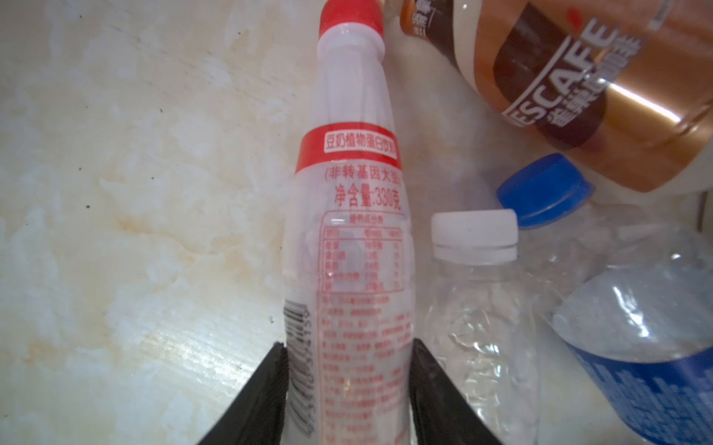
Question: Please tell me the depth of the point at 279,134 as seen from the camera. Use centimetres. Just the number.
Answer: 12.8

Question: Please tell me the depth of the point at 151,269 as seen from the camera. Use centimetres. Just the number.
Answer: 12.4

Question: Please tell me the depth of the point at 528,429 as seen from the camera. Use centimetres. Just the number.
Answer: 13.0

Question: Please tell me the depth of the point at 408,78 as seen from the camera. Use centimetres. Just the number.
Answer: 13.1

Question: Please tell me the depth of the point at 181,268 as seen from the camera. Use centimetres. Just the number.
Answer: 12.4

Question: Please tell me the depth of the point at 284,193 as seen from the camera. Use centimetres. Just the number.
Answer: 12.7

